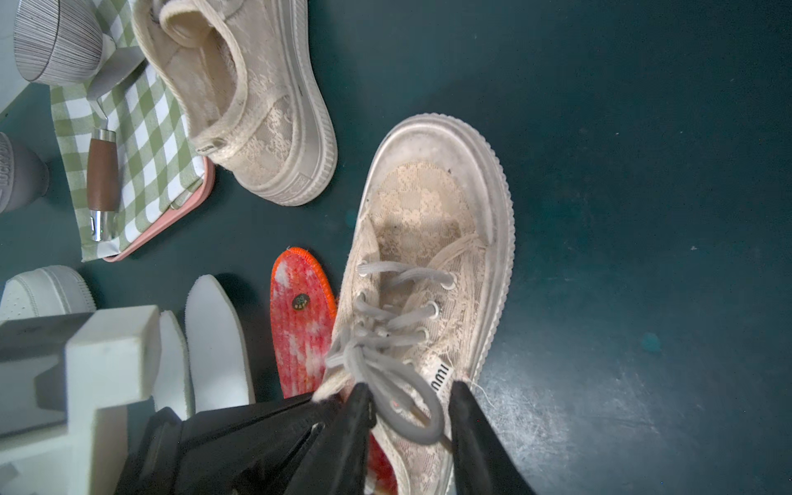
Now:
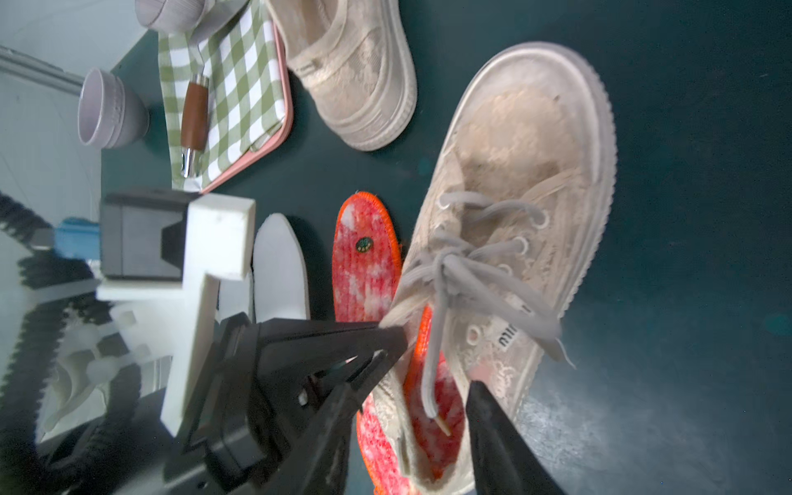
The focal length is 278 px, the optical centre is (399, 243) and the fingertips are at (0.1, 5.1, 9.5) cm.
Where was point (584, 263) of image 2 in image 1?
[494, 313]
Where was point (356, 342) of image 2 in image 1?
[287, 424]
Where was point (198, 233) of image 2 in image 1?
[81, 371]
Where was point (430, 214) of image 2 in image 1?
[352, 281]
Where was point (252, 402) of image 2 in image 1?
out of view
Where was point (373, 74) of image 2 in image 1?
[285, 141]
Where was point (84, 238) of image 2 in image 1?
out of view
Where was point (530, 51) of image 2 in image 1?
[423, 126]
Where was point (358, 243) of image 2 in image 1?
[295, 301]
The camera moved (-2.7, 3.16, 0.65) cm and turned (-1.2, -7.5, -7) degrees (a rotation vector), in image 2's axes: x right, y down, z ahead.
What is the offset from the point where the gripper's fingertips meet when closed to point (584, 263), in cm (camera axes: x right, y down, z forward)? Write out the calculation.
In image 1: (494, 313)
Lens distortion: small
With the camera's turn undone = (494, 313) rotated by (1.2, 7.5, 7) degrees = (526, 324)
Shift in y = 324 - 263 = 61 px
Pixels from centre = 324 - 243 = 81 px
Depth = (focal length * move down - pixels from centre * move ahead) / shift = (278 * 3.16 - 81 * 0.65) / 61 = (878.48 - 52.65) / 61 = 825.83 / 61 = 13.5 cm
Right of the camera = (x - centre x) * depth / focal length = (584 - 399) * 13.5 / 278 = 9.0 cm
Down from the camera = (y - centre y) * depth / focal length = (263 - 243) * 13.5 / 278 = 1.0 cm
From the fingertips = (right, down, depth) - fingertips = (9.0, 1.0, 13.5) - (0.1, 5.1, 9.5) = (8.9, -4.1, 4.0) cm
If I closed now, would that point be between the fingertips? no
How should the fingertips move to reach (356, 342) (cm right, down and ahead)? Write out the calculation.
In image 1: (287, 424)
Lens distortion: small, but non-square pixels can throw off triangulation
Estimated depth: about 15.4 cm
Right of the camera: about -2.4 cm
Down from the camera: about 5.1 cm
From the fingertips = (right, down, depth) - fingertips = (-2.4, 5.1, 15.4) - (0.1, 5.1, 9.5) = (-2.5, 0.0, 5.9) cm
If I closed now, would that point be between the fingertips? no
